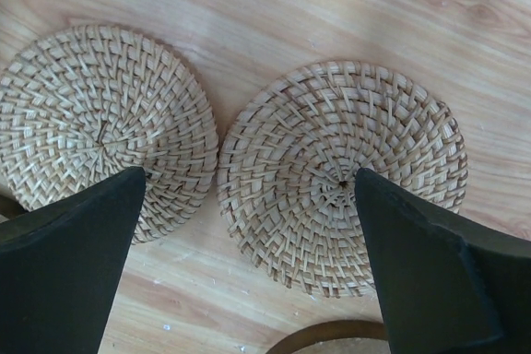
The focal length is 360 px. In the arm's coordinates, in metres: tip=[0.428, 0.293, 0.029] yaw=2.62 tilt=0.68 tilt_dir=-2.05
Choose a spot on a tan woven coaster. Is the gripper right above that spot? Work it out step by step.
Tan woven coaster: pixel (331, 119)
Going straight down, the gripper lands at: (249, 171)
Gap right in the image ≈ 0.034 m
Gap up in the image ≈ 0.024 m
Image right, in the arm's axes = (cos(yaw), sin(yaw)) = (cos(2.62), sin(2.62)) = (-0.867, 0.498)
Image up, in the arm's axes = (-sin(yaw), cos(yaw)) = (-0.498, -0.867)
Move = gap right × image right + gap up × image up = 0.034 × (-0.867, 0.498) + 0.024 × (-0.498, -0.867) = (-0.041, -0.004) m
Goal = tip + move = (0.428, 0.293) + (-0.041, -0.004) = (0.387, 0.289) m
Length of the move = √((-0.041)² + (-0.004)²) = 0.041 m
Lined up (within 0.02 m)? 0.041 ≥ 0.02, so no
